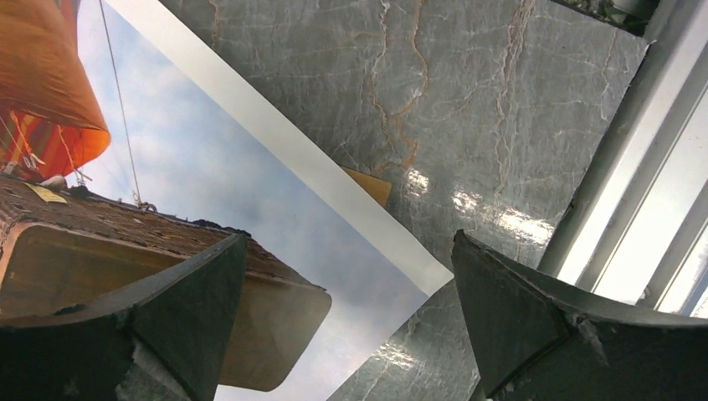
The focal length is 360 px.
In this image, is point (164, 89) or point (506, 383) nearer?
point (506, 383)

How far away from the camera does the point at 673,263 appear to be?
0.161 metres

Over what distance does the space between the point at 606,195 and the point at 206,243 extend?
0.183 meters

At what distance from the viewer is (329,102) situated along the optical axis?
162mm

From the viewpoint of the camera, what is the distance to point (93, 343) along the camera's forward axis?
0.199ft

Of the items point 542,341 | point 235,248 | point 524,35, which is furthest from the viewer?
point 524,35

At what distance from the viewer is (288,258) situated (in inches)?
6.58

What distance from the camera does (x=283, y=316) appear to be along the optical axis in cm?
17.0

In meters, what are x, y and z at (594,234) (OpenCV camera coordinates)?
(0.109, 0.016, 0.163)

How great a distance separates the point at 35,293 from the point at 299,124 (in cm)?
15.6

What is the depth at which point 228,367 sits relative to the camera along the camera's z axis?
0.175 meters

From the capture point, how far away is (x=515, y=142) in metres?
0.160

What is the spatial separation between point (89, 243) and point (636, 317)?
20.8 cm

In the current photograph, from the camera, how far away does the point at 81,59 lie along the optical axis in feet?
0.530

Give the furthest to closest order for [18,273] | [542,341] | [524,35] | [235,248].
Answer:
[18,273] → [524,35] → [235,248] → [542,341]

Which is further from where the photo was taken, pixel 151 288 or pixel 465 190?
pixel 465 190

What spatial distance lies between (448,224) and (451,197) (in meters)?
0.013

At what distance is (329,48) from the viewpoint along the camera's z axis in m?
0.159

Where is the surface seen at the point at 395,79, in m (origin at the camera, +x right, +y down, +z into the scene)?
(0.018, -0.053, 0.160)

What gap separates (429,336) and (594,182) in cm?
10.2

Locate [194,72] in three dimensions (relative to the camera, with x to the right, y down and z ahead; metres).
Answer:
(-0.071, -0.057, 0.160)

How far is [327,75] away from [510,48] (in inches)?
3.15
